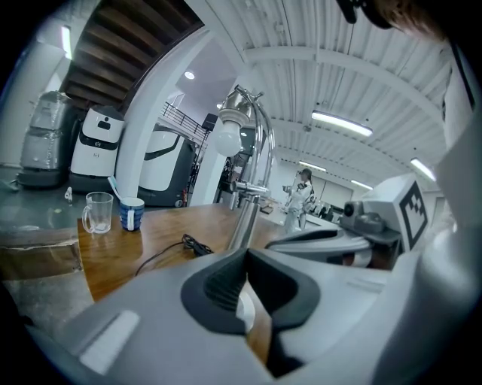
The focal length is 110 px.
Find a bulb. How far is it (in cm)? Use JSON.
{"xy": [228, 139], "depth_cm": 17.3}
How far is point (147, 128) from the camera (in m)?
0.717
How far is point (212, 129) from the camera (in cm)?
172.5
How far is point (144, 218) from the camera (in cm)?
34.2
